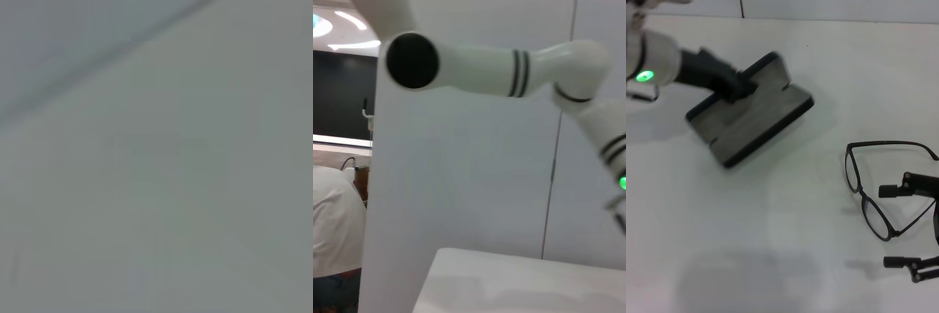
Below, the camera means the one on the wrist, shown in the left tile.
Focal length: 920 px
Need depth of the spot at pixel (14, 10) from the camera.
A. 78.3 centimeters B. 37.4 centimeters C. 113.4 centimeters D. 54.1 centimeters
B.
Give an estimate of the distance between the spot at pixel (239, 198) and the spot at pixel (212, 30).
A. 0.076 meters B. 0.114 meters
B.
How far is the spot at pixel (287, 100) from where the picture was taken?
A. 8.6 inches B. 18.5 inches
B.
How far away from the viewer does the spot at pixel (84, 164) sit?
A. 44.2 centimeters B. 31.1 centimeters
A.
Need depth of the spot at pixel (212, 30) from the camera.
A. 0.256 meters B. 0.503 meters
B.
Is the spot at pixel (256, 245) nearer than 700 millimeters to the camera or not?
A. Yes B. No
A.
